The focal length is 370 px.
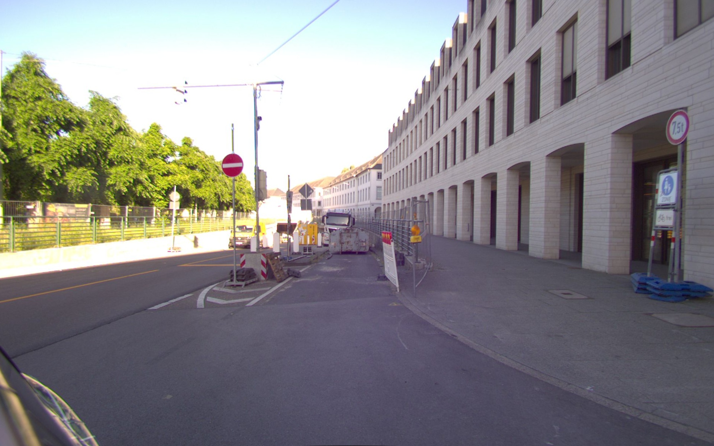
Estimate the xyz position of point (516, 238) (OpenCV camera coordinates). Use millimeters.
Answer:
(7511, 750, 16896)

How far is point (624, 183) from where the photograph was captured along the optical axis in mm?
9688

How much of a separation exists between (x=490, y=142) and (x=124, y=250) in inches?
779

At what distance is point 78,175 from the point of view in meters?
23.0

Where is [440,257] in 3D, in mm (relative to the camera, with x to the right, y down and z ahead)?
(3572, 1383, 14813)

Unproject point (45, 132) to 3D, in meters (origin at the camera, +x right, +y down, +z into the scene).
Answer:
(-17.99, -5.10, 21.82)

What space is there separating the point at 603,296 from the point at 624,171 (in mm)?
4211

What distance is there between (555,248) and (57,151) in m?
26.7

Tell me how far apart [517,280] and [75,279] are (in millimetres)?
12905

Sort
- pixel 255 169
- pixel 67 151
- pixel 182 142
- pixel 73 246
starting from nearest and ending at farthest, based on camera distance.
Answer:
pixel 255 169, pixel 73 246, pixel 67 151, pixel 182 142

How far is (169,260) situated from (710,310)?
67.7 feet

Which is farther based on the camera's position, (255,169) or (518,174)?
(518,174)

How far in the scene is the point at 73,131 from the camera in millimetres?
24324

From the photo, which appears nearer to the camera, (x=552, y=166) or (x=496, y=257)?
(x=552, y=166)

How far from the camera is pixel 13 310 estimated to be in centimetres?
691

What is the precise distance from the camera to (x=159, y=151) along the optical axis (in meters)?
36.5

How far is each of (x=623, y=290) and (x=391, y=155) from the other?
51.4 m

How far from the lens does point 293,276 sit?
35.9 ft

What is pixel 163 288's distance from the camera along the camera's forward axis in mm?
9498

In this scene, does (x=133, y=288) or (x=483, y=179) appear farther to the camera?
(x=483, y=179)

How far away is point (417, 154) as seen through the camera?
39.7 metres

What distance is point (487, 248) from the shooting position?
19.3m

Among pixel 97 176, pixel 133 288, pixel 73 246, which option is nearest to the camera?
pixel 133 288
